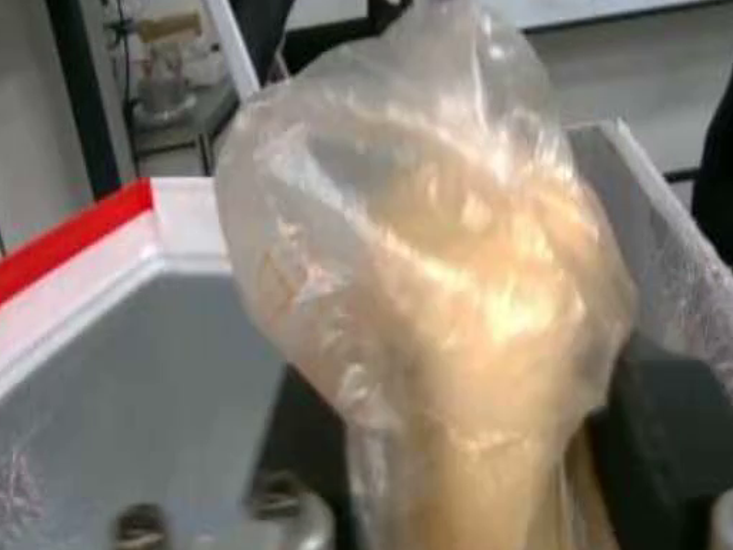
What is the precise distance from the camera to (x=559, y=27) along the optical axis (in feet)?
7.414

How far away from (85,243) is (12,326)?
4.1 cm

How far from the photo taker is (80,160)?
1.293 meters

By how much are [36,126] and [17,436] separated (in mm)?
1076

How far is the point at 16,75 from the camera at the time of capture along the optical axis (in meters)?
1.127

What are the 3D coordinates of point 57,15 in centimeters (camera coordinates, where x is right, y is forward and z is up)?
(-49.3, 117.7, 31.2)

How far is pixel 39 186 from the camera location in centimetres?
116.3

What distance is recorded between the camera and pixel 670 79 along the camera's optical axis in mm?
2553

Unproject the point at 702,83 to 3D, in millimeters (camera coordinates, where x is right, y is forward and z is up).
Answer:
(1282, 2550, 546)

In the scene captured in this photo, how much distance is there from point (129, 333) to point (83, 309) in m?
0.017

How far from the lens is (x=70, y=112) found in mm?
1274

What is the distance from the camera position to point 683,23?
97.88 inches

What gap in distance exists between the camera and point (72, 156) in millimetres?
1272

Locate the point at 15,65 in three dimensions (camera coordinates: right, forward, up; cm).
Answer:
(-53.8, 113.0, 24.1)

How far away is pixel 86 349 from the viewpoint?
0.243 meters
